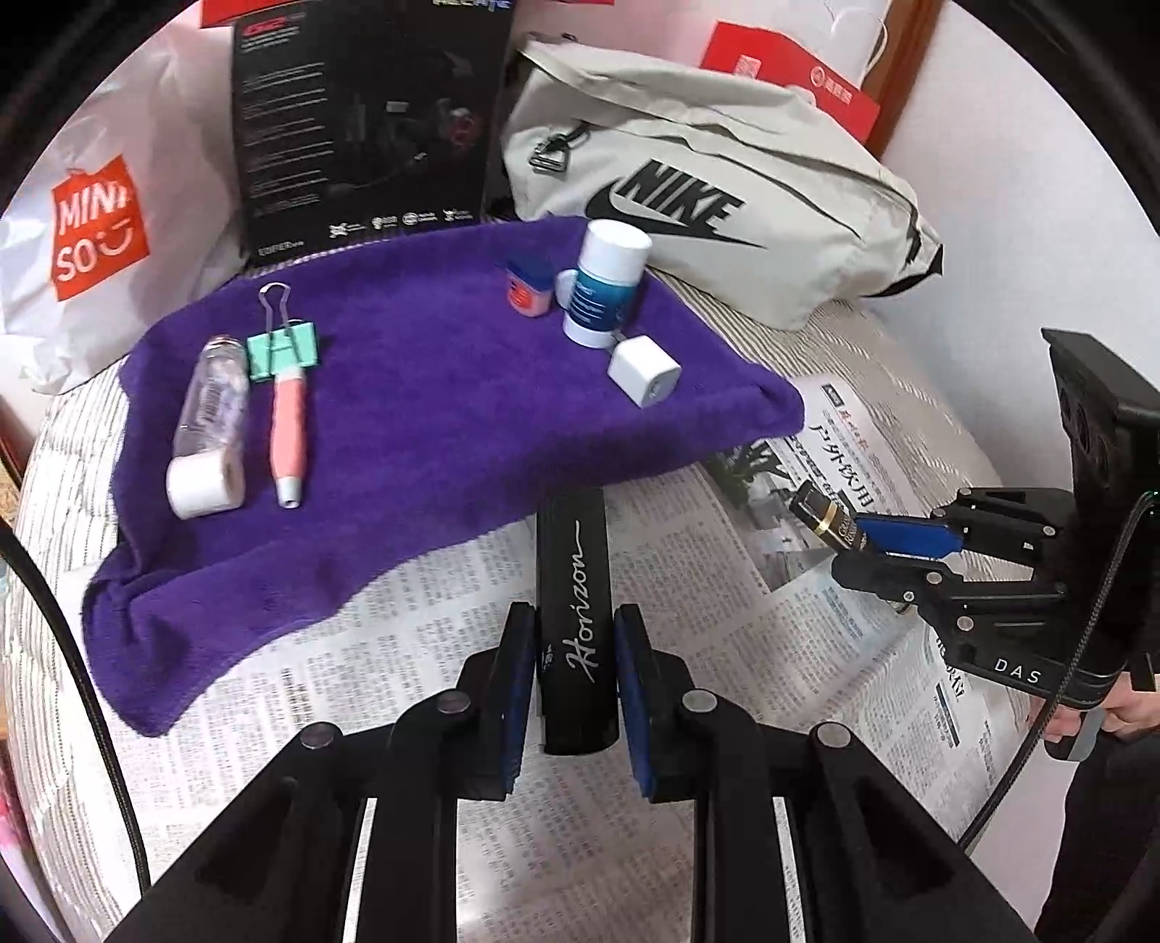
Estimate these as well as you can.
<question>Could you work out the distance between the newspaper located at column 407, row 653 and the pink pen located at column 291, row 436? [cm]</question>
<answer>11cm</answer>
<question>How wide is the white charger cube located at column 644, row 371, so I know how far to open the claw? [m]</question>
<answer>0.04m</answer>
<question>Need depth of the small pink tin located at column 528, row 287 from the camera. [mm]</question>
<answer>248mm</answer>
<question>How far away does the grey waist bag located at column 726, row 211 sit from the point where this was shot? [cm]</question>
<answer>27cm</answer>
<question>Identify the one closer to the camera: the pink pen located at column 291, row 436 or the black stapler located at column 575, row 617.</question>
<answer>the black stapler</answer>
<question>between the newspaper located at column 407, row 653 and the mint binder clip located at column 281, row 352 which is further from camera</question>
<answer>the mint binder clip</answer>
